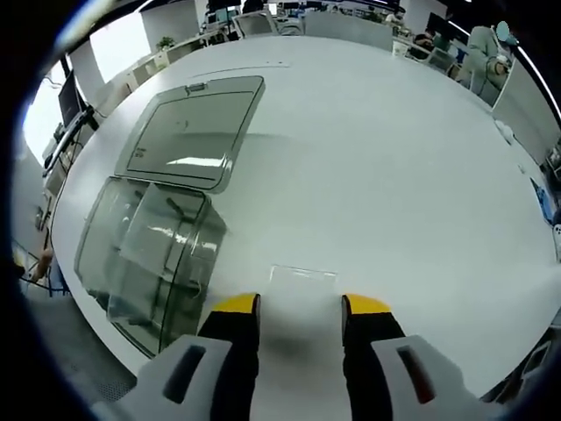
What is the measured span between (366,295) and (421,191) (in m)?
0.124

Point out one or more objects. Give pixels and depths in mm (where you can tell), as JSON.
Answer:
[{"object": "clear plastic organiser box", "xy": [145, 254]}, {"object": "white table", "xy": [394, 158], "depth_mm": 184}, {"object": "small clear divider", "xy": [302, 274]}]

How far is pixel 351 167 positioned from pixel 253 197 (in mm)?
100

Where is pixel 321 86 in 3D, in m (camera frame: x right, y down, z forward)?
(0.048, -0.225, 0.268)

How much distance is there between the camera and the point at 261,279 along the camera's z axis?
12.9 cm

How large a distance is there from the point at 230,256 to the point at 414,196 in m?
0.181

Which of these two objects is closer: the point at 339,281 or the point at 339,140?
the point at 339,281

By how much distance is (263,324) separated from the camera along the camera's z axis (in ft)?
0.374

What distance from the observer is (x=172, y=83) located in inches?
14.16

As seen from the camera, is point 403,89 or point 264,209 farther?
point 403,89

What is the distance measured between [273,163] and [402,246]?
0.145 m

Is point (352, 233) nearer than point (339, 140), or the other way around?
point (352, 233)

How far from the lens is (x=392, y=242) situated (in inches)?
5.49

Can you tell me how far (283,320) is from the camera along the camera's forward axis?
11.5 centimetres

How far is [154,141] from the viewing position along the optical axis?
146 mm

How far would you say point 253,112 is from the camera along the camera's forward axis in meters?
0.141

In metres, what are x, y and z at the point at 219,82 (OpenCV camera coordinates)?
(-0.077, -0.136, 0.144)

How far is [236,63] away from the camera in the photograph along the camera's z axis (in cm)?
36.9
